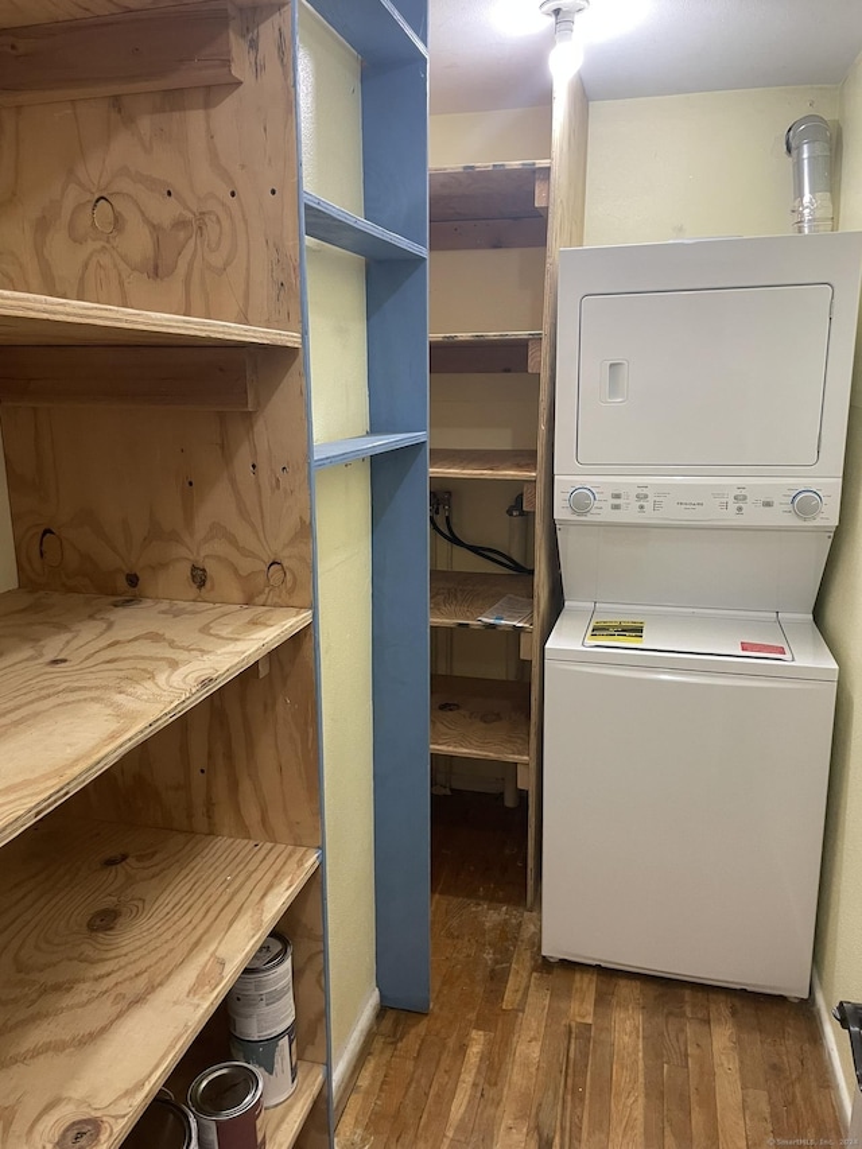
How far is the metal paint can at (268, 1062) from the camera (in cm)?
128.1
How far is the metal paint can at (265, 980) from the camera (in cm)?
126.3
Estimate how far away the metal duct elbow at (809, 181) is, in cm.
228.9
